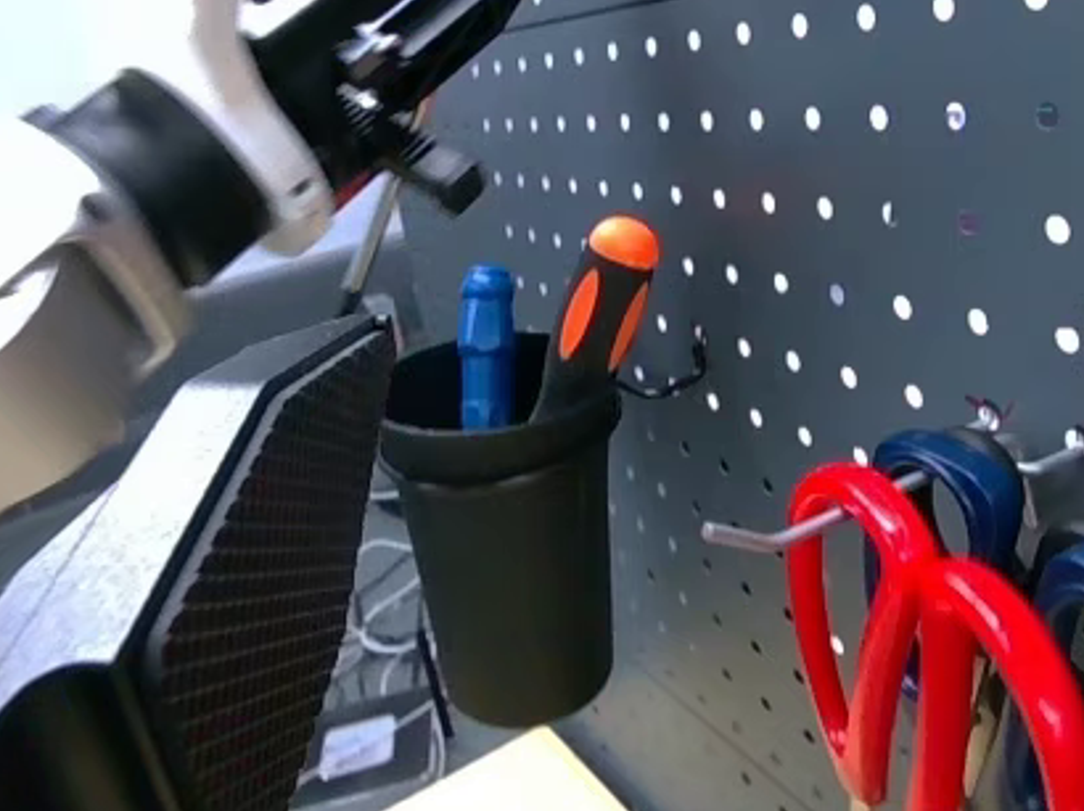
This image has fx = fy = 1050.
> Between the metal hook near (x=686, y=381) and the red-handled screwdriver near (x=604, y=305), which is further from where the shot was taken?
metal hook
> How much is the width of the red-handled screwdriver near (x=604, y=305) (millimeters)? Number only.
23
